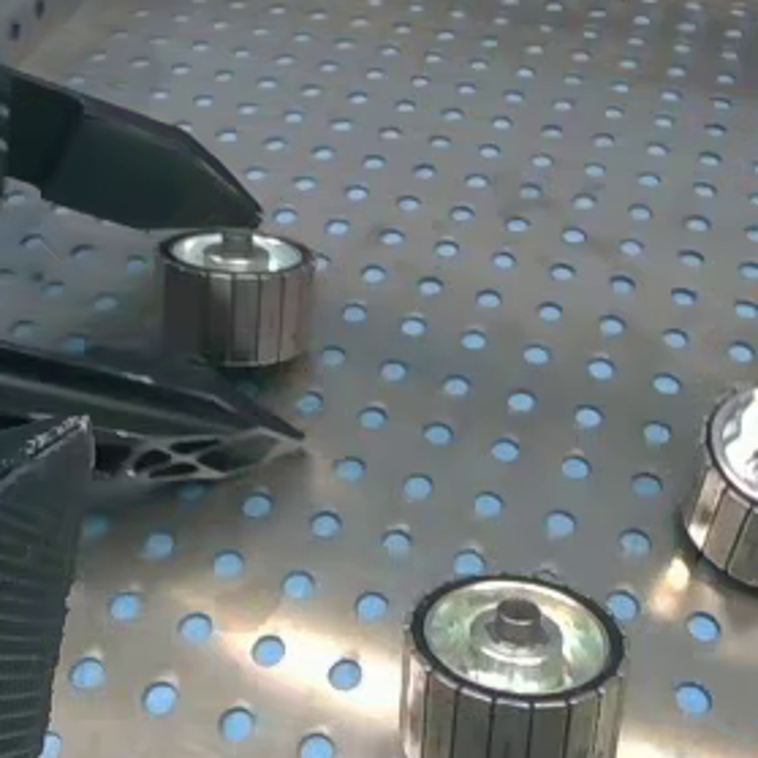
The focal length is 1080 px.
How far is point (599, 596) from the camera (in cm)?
22.2
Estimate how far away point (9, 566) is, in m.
0.08
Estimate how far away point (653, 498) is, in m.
0.24
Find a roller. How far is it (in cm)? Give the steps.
Pixel: (509, 691)
Edge pixels: (404, 687), (620, 702)
Size in pixels = √((620 − 404)² + (702 − 687)²) = 217 px
Physical size ≈ 3.7 cm
Depth = focal length × physical size ÷ size in pixels = 1080 × 3.7 ÷ 217 = 18.4 cm
